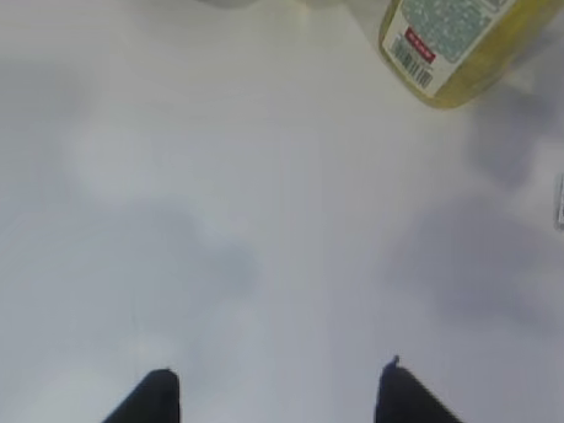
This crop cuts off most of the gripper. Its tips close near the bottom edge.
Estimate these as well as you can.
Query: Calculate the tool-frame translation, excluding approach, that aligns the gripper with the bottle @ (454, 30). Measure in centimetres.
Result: The sideways and vertical offset from the gripper's axis to the bottle @ (454, 30) is 7.3 cm right and 6.8 cm up.
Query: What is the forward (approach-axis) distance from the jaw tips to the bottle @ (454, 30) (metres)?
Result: The axial distance from the jaws to the bottle @ (454, 30) is 0.163 m.
